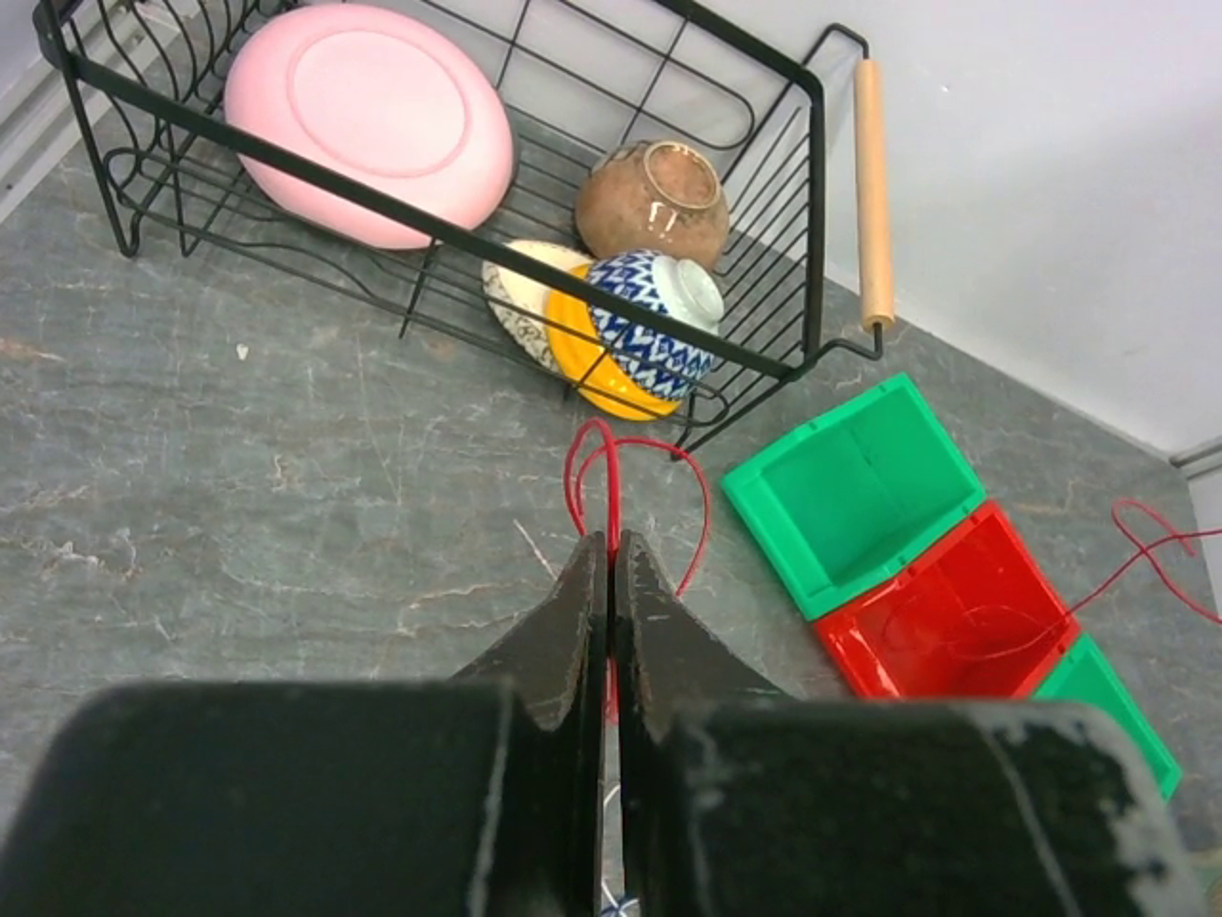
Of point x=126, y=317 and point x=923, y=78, point x=923, y=78 is higher.
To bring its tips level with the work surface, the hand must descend 318 mm.
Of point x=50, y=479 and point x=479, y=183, point x=50, y=479 is lower.
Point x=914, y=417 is 70 mm above the work surface.
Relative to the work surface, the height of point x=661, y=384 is 64 mm.
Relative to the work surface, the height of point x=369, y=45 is 69 mm.
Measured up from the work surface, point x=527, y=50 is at 58 mm.
